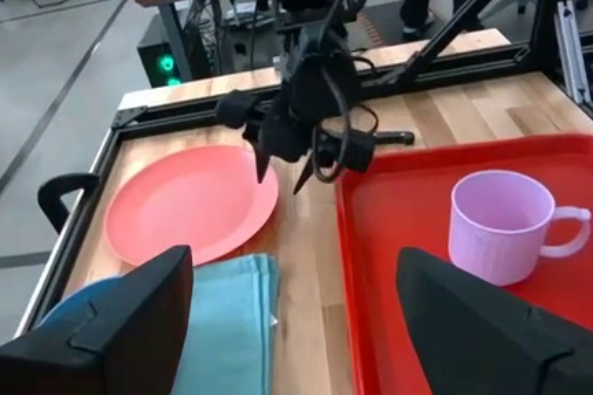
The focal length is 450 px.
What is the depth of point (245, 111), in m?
0.526
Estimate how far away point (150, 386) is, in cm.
8.0
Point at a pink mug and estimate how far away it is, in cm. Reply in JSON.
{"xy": [503, 209], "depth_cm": 48.6}
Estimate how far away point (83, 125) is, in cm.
274.7
